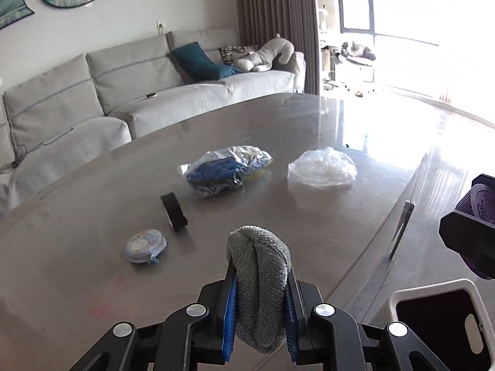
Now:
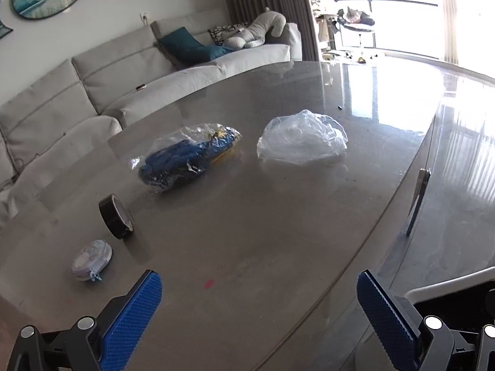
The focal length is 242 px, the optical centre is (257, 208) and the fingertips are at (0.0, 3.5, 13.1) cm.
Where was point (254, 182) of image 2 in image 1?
[283, 198]
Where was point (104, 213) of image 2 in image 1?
[167, 206]
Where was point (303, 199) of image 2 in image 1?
[325, 213]
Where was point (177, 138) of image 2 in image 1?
[224, 154]
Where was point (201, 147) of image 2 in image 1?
[244, 165]
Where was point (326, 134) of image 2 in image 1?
[344, 167]
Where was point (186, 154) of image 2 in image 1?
[233, 168]
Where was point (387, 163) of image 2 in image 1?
[384, 193]
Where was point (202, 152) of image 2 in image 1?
[245, 169]
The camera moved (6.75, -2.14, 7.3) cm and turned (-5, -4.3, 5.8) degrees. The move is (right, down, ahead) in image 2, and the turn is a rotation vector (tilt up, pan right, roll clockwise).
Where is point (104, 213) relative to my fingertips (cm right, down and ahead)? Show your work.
Same point in image 1: (167, 206)
Lens distortion: too large to triangulate
Depth ≈ 20.8 cm
Right of the camera ≈ -15.4 cm
Down from the camera ≈ 0.5 cm
Offset = (right, down, depth) - fingertips = (-15.4, 0.5, 20.8) - (0.0, 3.5, 13.1) = (-15.4, -3.0, 7.7) cm
Between the fingers? no
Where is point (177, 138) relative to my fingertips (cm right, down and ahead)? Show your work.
Same point in image 1: (224, 154)
Lens distortion: too large to triangulate
Depth ≈ 28.0 cm
Right of the camera ≈ -9.9 cm
Down from the camera ≈ -8.7 cm
Offset = (right, down, depth) - fingertips = (-9.9, -8.7, 28.0) - (0.0, 3.5, 13.1) = (-9.9, -12.2, 14.9) cm
Between the fingers? no
